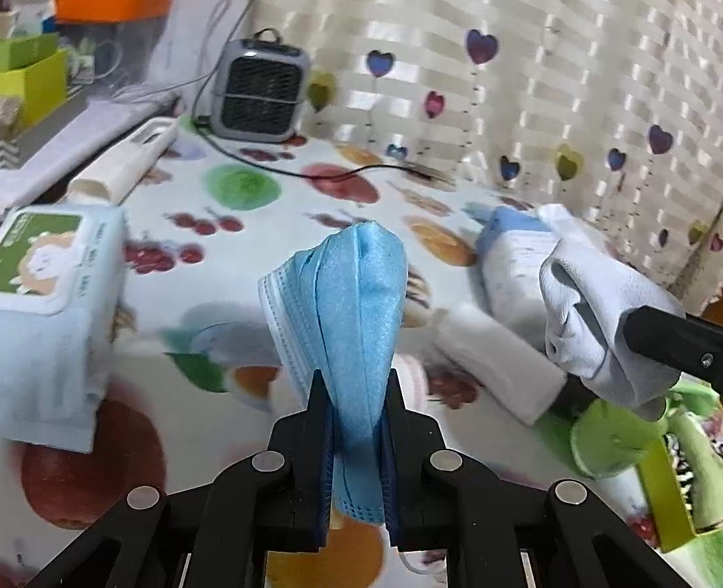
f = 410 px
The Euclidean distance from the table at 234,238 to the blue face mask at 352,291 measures 262 mm.
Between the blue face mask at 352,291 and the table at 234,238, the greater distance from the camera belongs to the table.
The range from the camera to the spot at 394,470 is 80 mm.
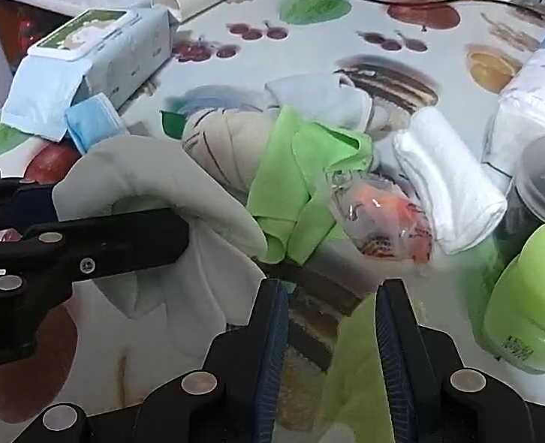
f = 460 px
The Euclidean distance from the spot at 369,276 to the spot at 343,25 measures 304 mm.
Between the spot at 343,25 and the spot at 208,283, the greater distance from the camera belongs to the spot at 343,25.
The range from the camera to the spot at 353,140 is 264 mm.
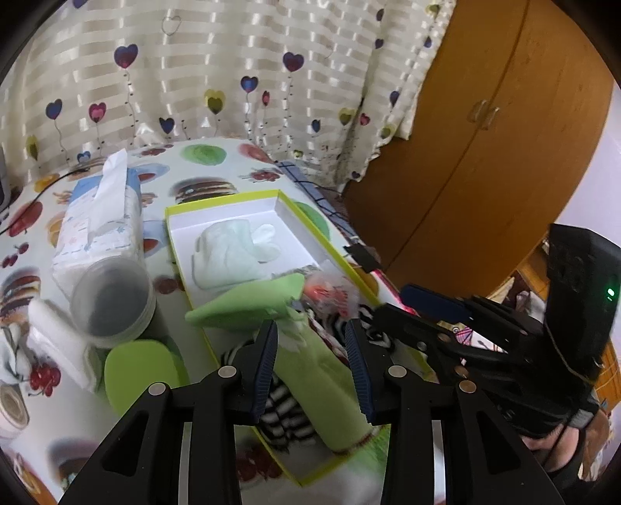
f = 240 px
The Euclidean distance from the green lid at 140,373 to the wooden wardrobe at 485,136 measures 953 mm.
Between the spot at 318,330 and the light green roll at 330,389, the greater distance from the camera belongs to the spot at 318,330.
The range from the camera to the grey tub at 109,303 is 115 mm.
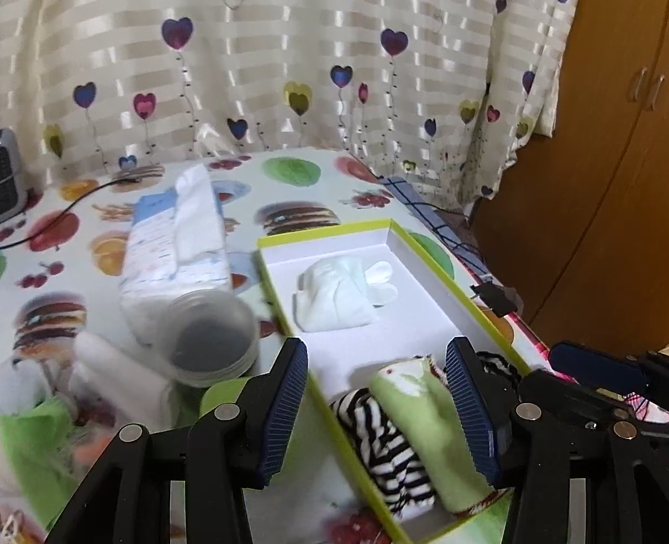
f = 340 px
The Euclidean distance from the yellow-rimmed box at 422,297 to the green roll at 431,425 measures 160 mm.
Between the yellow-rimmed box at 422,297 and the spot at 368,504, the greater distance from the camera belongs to the yellow-rimmed box at 422,297.
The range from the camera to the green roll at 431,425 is 184 mm.
